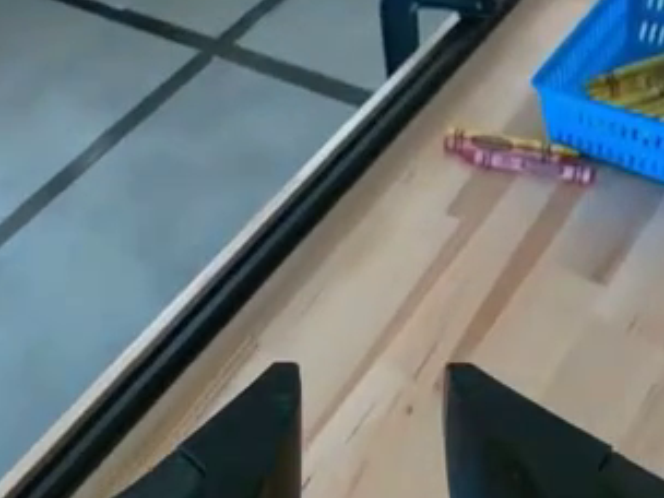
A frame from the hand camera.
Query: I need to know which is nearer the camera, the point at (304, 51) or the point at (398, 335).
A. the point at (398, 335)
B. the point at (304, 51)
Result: A
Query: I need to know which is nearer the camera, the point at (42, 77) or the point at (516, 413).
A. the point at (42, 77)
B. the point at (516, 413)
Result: B
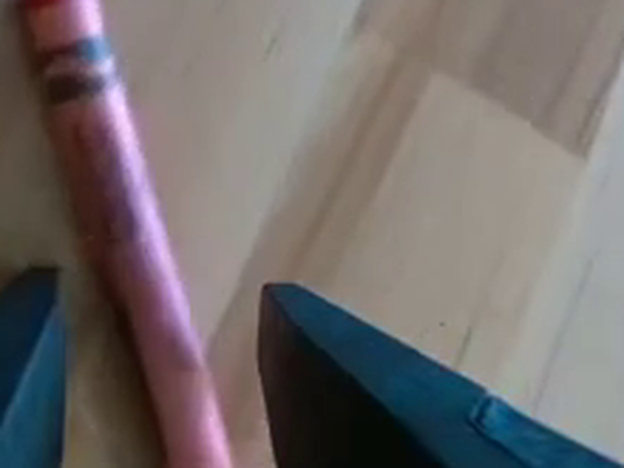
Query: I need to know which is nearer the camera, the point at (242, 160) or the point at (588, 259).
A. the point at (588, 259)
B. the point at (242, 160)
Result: B
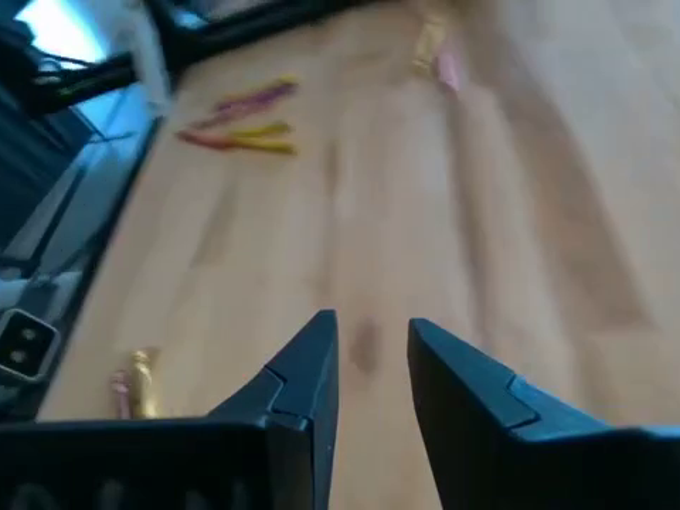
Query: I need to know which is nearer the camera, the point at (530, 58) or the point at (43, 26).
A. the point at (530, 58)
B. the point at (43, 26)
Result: A
